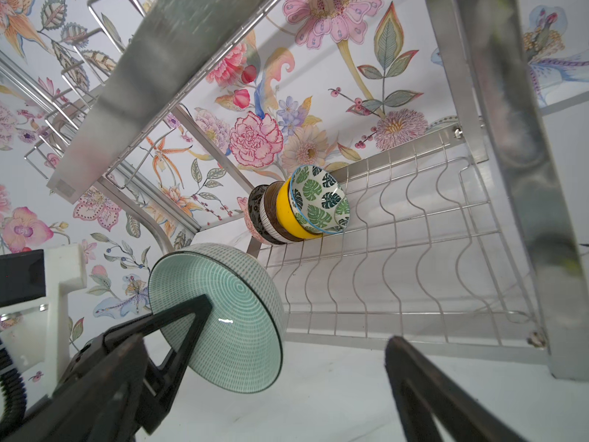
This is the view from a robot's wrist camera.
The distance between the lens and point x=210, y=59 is 4 inches.
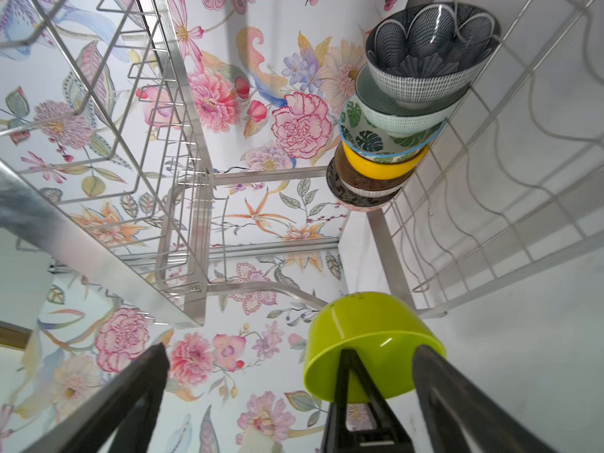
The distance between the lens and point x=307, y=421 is 26 inches.
